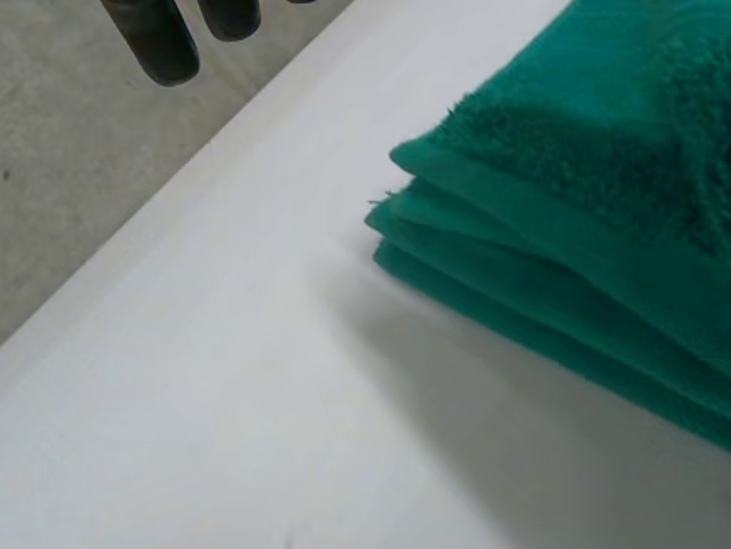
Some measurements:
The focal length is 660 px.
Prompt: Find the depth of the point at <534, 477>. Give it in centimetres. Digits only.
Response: 14.1

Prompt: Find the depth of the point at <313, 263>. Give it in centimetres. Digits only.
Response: 28.5

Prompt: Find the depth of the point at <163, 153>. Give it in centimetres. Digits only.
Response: 63.9

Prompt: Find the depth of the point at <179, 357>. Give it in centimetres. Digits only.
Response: 31.5

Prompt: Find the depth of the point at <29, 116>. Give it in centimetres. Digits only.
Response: 58.9

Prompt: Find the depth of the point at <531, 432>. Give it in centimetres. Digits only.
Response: 14.9

